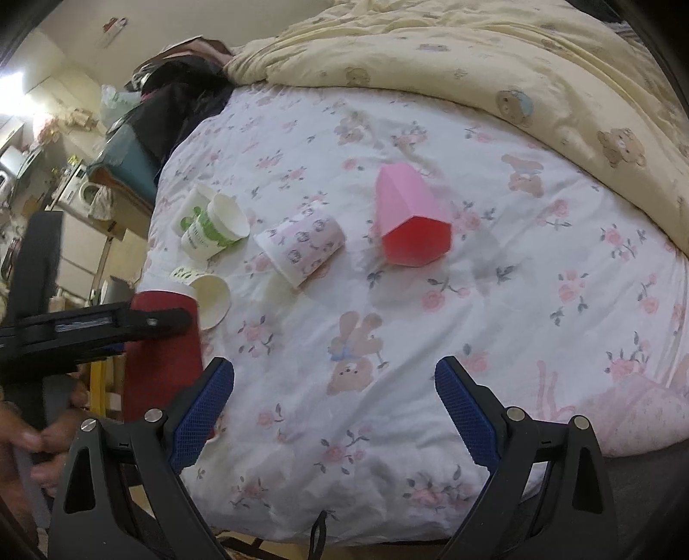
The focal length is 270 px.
Question: Point to a red cup, then give the depth in centimeters.
Answer: 162,345, 16 cm

